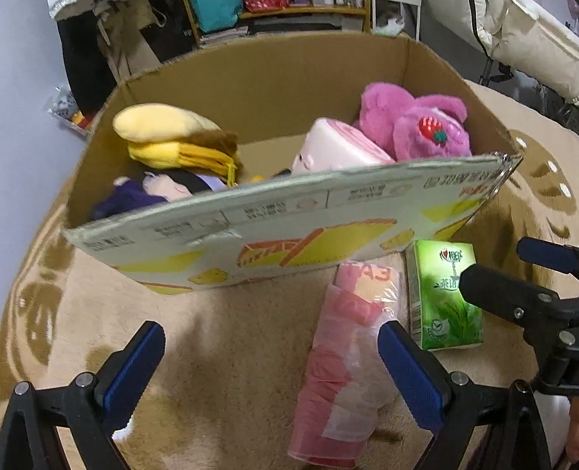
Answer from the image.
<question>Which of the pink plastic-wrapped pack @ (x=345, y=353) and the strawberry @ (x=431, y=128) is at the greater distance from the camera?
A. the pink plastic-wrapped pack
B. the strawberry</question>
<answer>A</answer>
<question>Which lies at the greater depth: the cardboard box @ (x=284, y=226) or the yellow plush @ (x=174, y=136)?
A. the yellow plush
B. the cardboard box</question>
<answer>A</answer>
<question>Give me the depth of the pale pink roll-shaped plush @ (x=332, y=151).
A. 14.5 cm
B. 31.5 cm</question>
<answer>A</answer>
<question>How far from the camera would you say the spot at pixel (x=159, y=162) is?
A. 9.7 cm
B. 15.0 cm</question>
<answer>B</answer>
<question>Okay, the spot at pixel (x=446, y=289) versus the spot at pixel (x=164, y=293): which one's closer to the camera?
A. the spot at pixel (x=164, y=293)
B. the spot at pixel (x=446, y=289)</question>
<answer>B</answer>
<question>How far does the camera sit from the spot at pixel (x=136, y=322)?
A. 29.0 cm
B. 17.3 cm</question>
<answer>B</answer>
